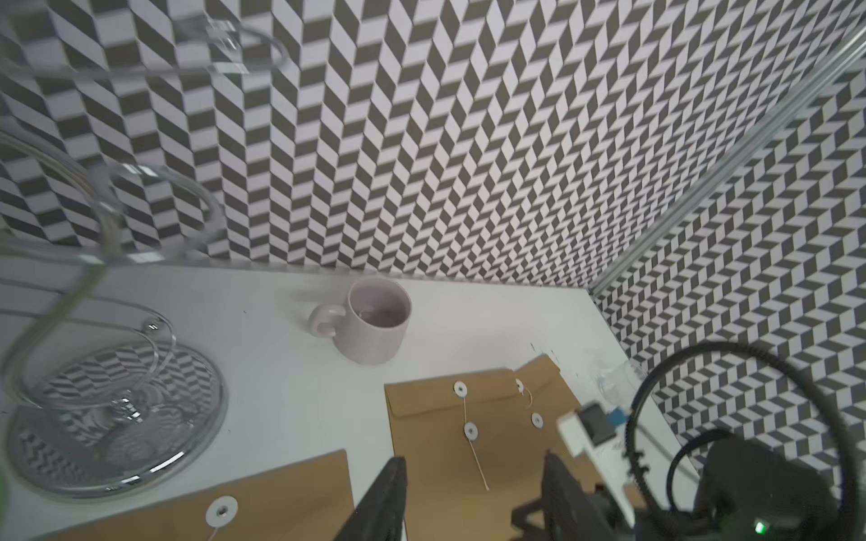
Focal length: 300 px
Which direction and how far sideways to align the fingertips with the cup seen at (365, 323)? No need to be exact. Write numbers in words. -> Left by five inches.
What forward distance along the approach axis separates the fingertips from the cup seen at (365, 323)? No need to be exact. Write numbers in words. -> Eleven inches.
